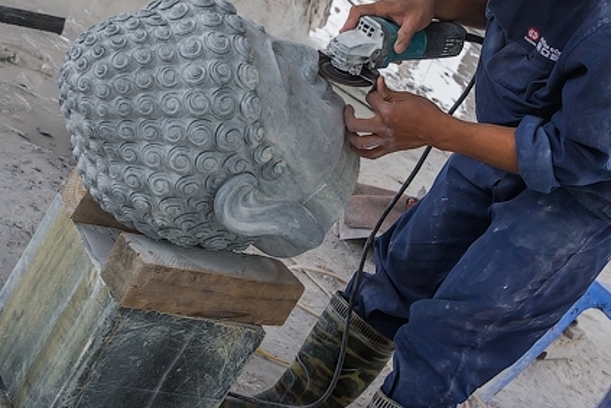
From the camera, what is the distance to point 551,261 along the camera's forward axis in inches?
92.1

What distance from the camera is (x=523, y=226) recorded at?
234 centimetres

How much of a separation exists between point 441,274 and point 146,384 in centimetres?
91

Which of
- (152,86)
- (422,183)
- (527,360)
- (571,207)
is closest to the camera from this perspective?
(152,86)

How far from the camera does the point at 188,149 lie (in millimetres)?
1975

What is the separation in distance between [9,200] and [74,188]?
1.07m

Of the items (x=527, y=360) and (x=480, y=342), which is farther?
(x=527, y=360)

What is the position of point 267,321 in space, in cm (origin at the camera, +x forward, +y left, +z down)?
(228, 9, 28)

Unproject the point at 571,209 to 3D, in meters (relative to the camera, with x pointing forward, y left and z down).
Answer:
(2.32, -0.63, 0.01)

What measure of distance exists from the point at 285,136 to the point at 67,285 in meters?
0.64

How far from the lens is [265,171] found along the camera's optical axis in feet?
6.77

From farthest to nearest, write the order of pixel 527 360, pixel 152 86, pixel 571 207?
pixel 527 360
pixel 571 207
pixel 152 86

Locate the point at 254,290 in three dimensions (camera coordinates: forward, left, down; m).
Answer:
(2.18, 0.12, 0.20)

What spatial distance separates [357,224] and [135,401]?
2.27m

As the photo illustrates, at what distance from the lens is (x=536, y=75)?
2307 millimetres

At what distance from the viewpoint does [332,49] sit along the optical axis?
84.6 inches

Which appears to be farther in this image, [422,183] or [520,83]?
[422,183]

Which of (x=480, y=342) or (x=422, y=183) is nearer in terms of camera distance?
(x=480, y=342)

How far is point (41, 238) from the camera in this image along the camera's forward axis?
241 cm

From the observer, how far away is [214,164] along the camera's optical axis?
6.51 ft

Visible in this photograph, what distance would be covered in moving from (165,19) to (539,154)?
863mm

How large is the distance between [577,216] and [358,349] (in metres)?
0.75

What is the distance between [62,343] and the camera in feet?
7.19
